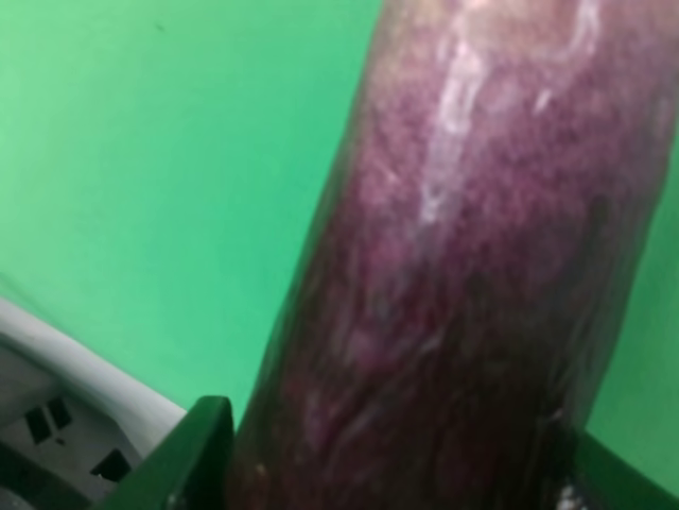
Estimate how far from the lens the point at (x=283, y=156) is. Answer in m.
0.263 m
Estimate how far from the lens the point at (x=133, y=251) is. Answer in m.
0.291 m
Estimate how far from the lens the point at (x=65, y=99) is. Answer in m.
0.272 m
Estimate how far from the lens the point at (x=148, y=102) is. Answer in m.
0.266 m
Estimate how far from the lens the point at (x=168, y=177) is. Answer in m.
0.275 m
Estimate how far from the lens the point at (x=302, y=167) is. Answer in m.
0.263 m
